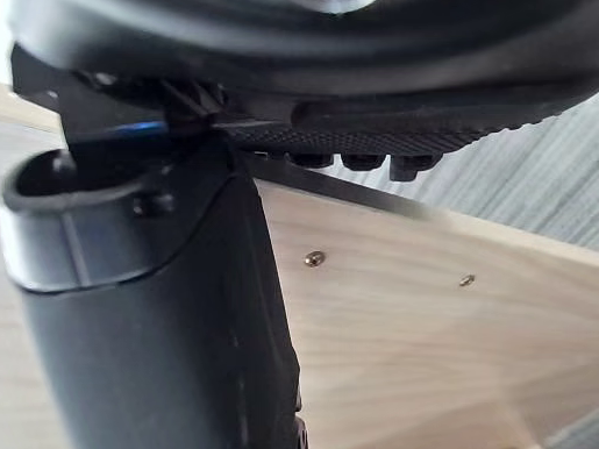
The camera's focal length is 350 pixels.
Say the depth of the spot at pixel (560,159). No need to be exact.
75cm
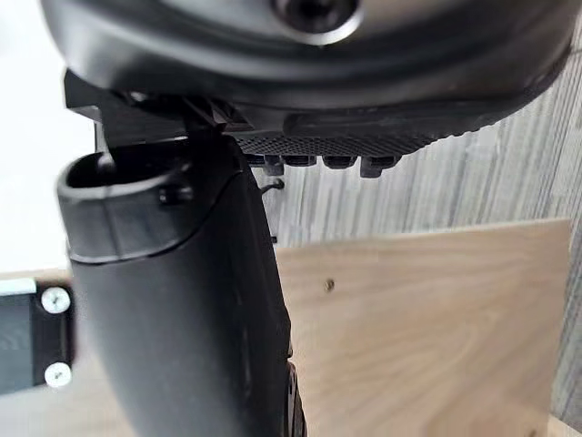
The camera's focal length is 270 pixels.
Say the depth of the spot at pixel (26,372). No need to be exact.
13cm
